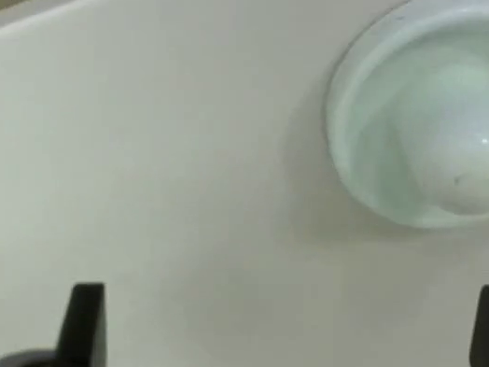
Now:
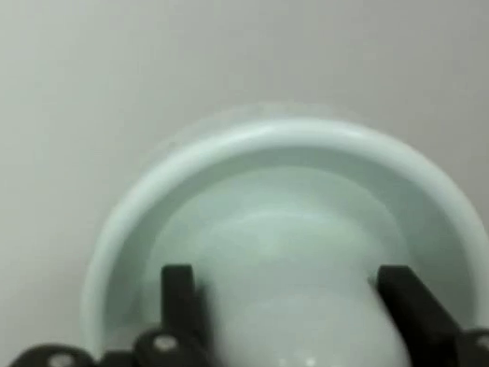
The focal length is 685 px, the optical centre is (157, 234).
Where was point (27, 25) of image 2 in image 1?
out of view
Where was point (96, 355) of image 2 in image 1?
on the gripper
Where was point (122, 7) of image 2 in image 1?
out of view
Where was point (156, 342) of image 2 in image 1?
on the gripper
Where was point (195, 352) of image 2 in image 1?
on the gripper
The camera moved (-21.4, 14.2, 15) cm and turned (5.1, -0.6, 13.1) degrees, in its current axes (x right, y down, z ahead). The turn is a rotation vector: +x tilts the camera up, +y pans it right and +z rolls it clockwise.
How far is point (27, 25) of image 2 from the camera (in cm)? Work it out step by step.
Match in image 1: out of view, so can't triangulate
Estimated depth: about 21.9 cm
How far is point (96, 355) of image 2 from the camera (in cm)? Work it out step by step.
Match in image 1: it moves with the camera, so can't triangulate
Estimated depth: about 17.1 cm
